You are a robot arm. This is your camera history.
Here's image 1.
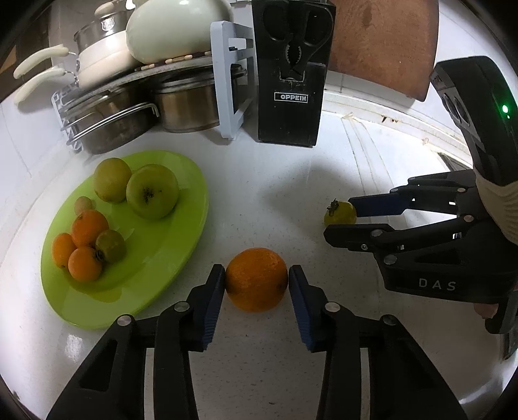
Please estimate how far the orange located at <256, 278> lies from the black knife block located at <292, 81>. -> 22.5cm.
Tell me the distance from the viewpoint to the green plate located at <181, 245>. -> 14.3cm.
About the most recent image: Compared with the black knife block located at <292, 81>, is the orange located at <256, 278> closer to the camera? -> Yes.
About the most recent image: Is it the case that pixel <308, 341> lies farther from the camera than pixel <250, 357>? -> No.
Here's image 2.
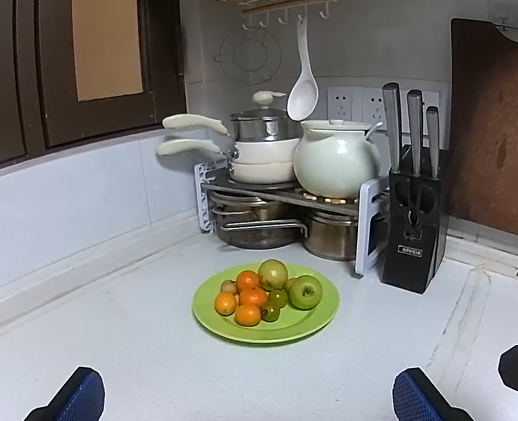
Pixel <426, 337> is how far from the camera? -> 43.2cm.
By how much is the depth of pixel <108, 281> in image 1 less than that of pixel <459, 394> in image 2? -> 19.4cm.
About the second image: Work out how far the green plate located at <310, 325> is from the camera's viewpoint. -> 45.0cm.
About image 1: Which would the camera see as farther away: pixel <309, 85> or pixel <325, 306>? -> Pixel <309, 85>.
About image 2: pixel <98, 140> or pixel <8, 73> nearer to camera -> Pixel <8, 73>.
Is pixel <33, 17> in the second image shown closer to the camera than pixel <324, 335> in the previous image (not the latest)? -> No.
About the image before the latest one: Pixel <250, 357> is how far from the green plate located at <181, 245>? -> 9.4cm.
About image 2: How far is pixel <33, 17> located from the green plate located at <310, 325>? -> 74.1cm.
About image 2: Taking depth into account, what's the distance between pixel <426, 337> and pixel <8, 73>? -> 83.0cm.
